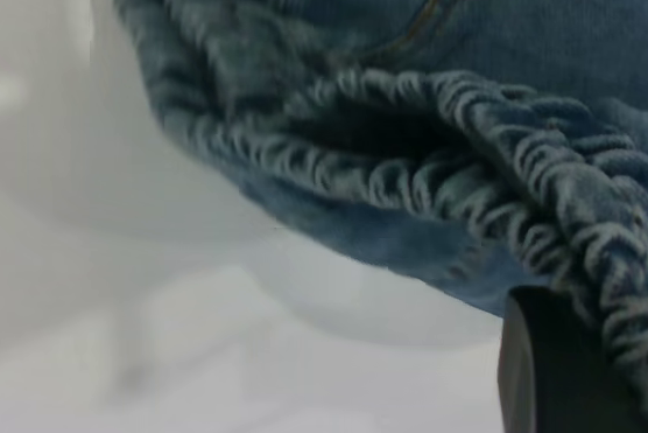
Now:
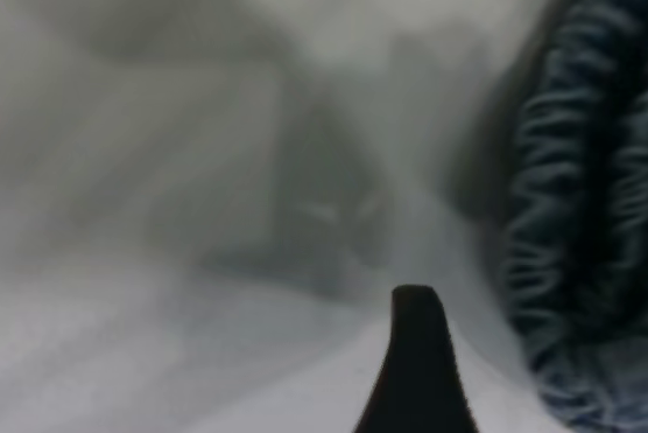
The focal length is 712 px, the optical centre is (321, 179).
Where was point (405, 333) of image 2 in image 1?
on the gripper
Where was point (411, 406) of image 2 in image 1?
on the gripper
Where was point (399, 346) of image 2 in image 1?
on the gripper
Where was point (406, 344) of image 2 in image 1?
on the gripper
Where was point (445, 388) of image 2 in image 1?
on the gripper
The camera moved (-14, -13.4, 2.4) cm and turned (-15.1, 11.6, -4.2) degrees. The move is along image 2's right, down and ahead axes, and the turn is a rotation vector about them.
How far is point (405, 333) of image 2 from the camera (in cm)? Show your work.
Same point in image 1: it moves with the camera, so can't triangulate
Estimated depth ≈ 10.7 cm
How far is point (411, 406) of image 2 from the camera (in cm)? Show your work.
Same point in image 1: it moves with the camera, so can't triangulate
Estimated depth ≈ 8.8 cm
